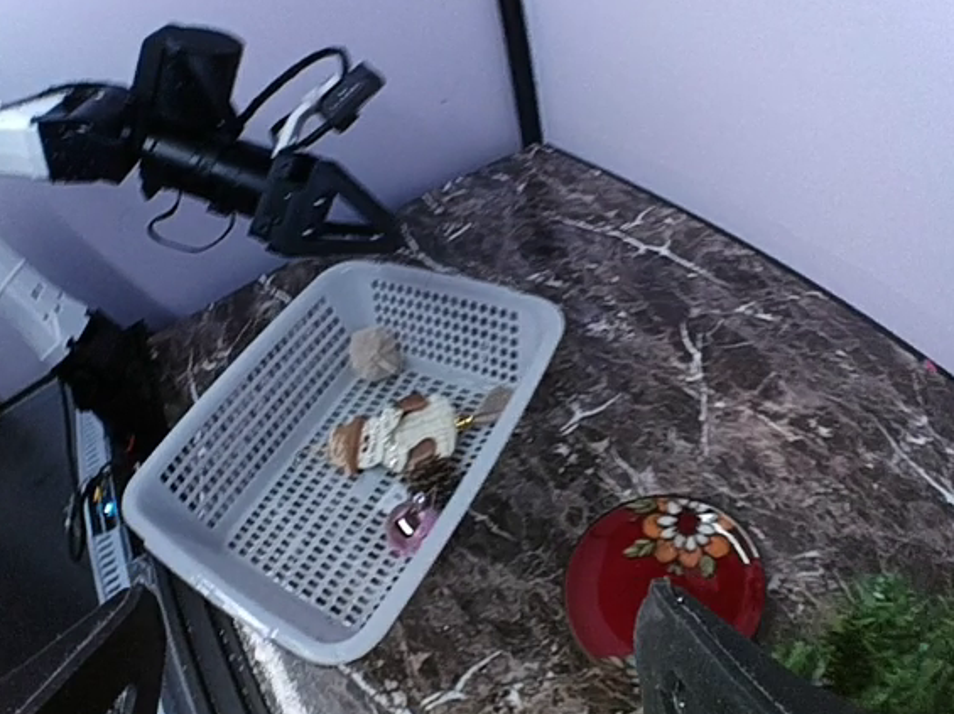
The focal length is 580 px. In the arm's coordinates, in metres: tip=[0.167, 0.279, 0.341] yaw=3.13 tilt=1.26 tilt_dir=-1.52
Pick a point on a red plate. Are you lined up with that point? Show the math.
Red plate: pixel (652, 537)
Spot straight below the gripper: below the picture
Offset right in the picture ≈ 0.136 m
Offset up in the picture ≈ 0.153 m
Picture right, in the arm's axes = (cos(yaw), sin(yaw)) = (cos(3.13), sin(3.13)) = (-1.000, 0.012)
Picture up, in the arm's axes = (-sin(yaw), cos(yaw)) = (-0.012, -1.000)
Move = offset right × picture right + offset up × picture up = 0.136 × (-1.000, 0.012) + 0.153 × (-0.012, -1.000) = (-0.138, -0.151) m
Goal = tip + move = (0.167, 0.279) + (-0.138, -0.151) = (0.029, 0.128) m
Distance to move = √((-0.138)² + (-0.151)²) = 0.205 m
Lined up (within 0.02 m)? 0.205 ≥ 0.02, so no
